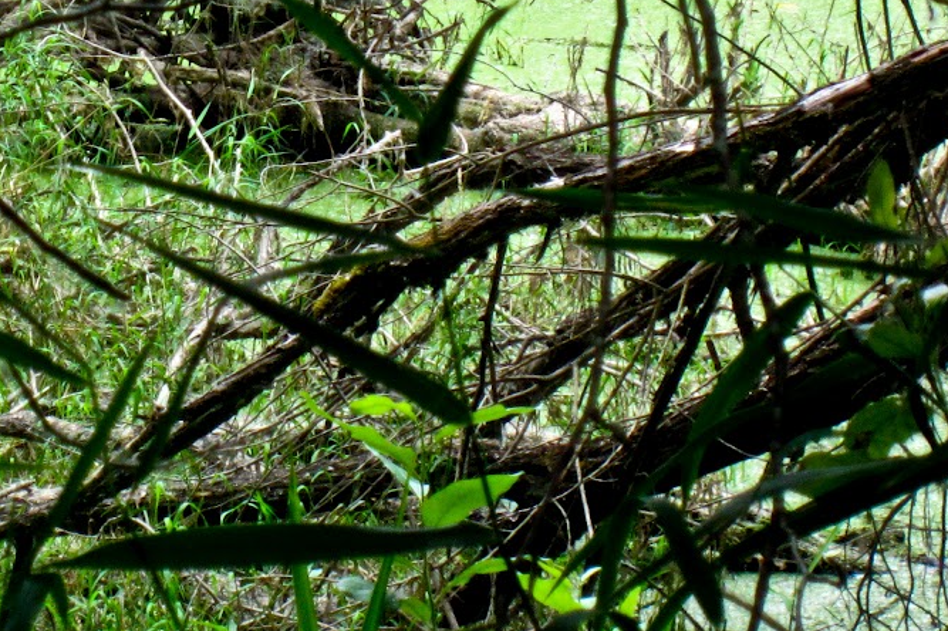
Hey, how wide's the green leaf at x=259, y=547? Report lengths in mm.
15
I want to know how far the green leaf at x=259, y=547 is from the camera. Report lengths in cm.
84
